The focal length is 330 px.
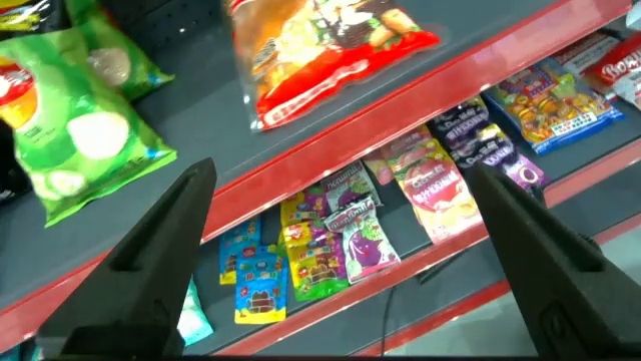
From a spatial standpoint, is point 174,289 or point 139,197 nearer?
point 174,289

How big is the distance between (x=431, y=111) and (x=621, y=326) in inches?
9.93

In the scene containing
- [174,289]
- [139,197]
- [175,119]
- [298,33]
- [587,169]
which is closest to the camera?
[174,289]

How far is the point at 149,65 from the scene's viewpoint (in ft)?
1.402

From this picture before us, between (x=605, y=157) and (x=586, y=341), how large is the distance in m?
0.691

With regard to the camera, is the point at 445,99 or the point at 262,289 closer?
the point at 445,99

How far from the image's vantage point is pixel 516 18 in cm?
27.7

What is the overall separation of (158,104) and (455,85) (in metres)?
0.348

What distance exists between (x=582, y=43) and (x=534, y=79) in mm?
148

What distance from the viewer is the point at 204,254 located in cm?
77.1

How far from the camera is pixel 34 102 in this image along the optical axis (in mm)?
308

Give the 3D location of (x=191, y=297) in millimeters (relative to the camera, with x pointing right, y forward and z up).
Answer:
(-271, 699, -230)

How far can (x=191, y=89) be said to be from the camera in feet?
1.330

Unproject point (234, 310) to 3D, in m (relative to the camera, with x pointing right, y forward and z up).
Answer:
(-0.176, 0.685, -0.252)

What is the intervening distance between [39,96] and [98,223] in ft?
0.429

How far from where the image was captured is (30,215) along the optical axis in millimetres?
396

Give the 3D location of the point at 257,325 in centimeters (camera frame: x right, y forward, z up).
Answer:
(-12.3, 65.4, -27.0)

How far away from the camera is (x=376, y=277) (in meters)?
0.623

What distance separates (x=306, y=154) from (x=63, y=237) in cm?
27.9

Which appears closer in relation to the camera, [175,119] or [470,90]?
[470,90]

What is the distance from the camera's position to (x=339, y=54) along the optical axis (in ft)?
0.935

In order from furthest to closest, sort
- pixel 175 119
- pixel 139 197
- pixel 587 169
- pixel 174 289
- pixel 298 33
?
1. pixel 587 169
2. pixel 175 119
3. pixel 139 197
4. pixel 298 33
5. pixel 174 289

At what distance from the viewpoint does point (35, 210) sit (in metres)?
0.398
